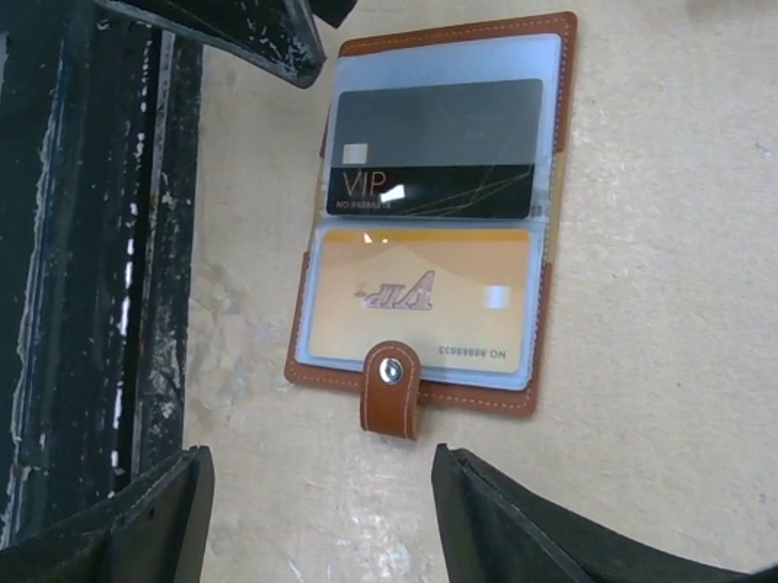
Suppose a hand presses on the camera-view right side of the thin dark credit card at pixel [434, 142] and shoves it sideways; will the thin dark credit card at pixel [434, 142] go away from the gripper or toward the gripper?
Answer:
Toward the gripper
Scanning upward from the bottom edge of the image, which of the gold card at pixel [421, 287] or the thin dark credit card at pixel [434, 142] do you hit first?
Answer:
The gold card
